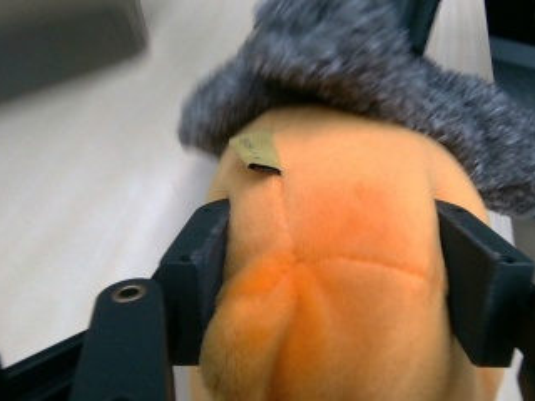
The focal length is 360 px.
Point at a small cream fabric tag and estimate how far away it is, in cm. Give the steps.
Pixel: (253, 144)
Edges: (236, 152), (276, 152)
Size in pixels = 276 - 236 = 40 px
Actual size ≈ 1.1 cm
Distance from the camera = focal length × actual size / size in pixels = 360 × 1.1 / 40 = 9.9 cm
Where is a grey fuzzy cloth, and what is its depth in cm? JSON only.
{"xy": [323, 54], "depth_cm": 9.5}
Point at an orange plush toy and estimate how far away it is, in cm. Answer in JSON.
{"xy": [353, 134], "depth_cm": 10.1}
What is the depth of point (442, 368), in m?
0.074
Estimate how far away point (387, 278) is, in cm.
7.6
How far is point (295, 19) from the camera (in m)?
0.100
